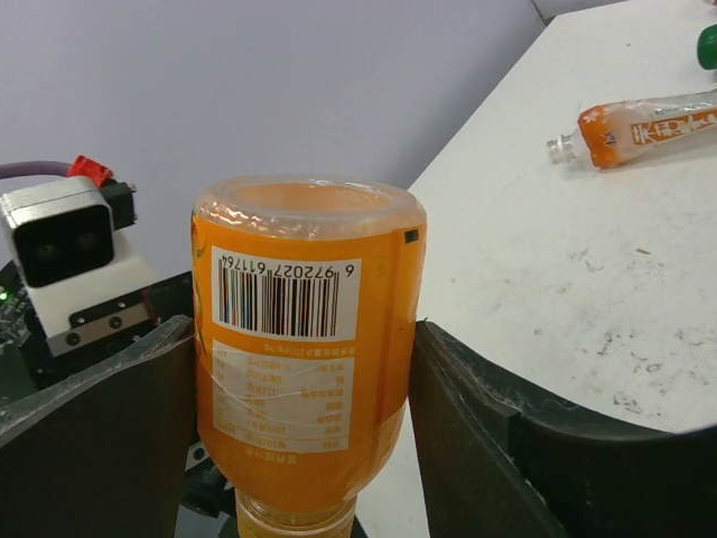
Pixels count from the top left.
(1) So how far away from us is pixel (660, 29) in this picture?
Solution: ~602mm
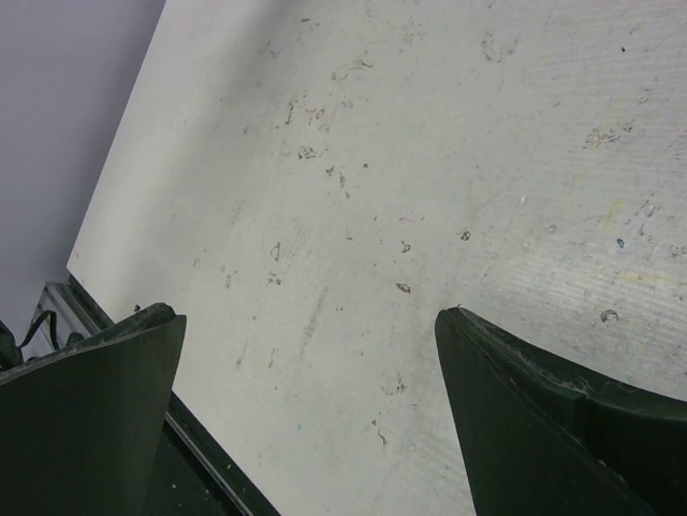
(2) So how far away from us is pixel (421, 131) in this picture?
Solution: ~288mm
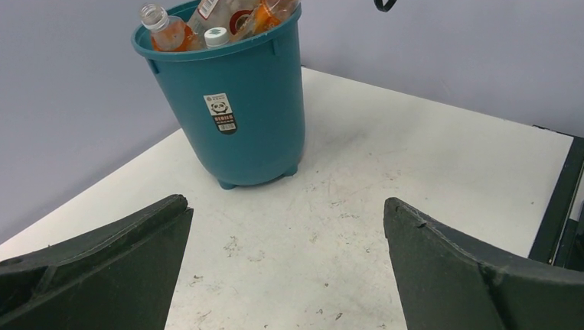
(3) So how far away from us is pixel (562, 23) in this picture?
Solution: ~539mm
